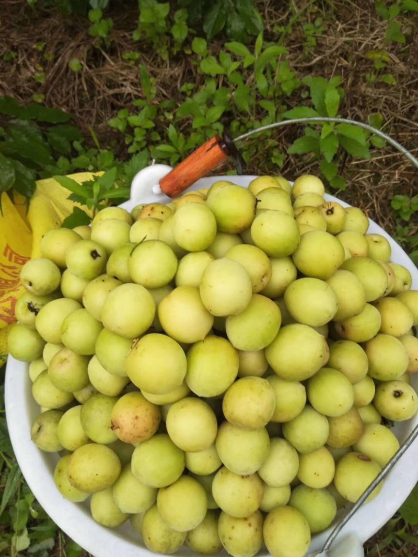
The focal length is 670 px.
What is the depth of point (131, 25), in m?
1.232
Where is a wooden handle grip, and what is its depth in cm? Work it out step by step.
Pixel: (194, 167)
Edges: (163, 191), (223, 144)
Size in the image = √((223 − 163)² + (191 − 144)²) = 76 px
Actual size ≈ 8.8 cm
Distance from the camera = focal length × actual size / size in the image = 670 × 8.8 / 76 = 77.6 cm
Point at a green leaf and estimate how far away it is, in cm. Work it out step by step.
Pixel: (72, 186)
Edges: (54, 176), (89, 196)
Size in the image = √((89 − 54)² + (196 − 176)²) = 40 px
Actual size ≈ 4.8 cm
Distance from the camera = focal length × actual size / size in the image = 670 × 4.8 / 40 = 80.4 cm
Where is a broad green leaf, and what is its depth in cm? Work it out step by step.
Pixel: (300, 113)
Edges: (282, 114), (316, 112)
Size in the image = √((316 − 282)² + (114 − 112)²) = 34 px
Actual size ≈ 4.8 cm
Distance from the camera = focal length × actual size / size in the image = 670 × 4.8 / 34 = 94.6 cm
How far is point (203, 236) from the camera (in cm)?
64.2
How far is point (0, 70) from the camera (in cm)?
122.6
